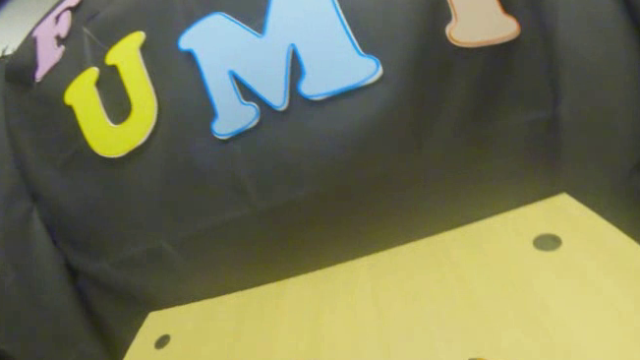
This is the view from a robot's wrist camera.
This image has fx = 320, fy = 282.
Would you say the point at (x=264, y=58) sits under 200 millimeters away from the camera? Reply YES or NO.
NO.
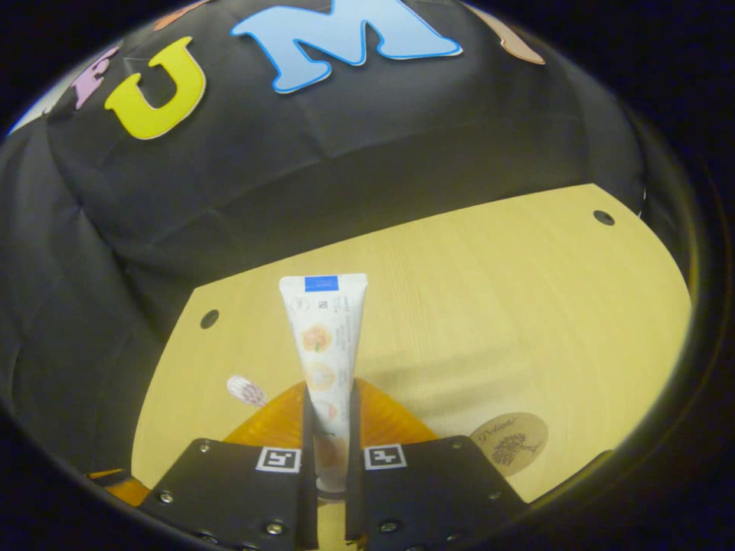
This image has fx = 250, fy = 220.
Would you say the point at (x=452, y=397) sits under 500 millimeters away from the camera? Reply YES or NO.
YES.
